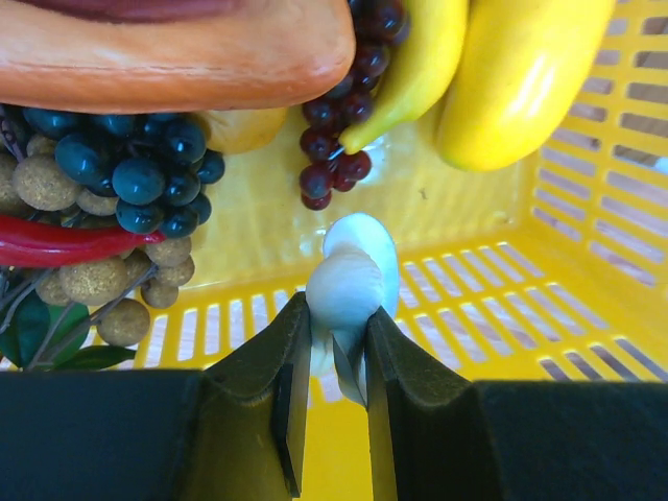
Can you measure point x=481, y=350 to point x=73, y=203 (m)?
0.20 m
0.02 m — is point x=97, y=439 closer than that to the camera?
no
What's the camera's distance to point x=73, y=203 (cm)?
16 cm
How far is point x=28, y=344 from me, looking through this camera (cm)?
20 cm
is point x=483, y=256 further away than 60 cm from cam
no
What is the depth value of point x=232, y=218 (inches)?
10 in
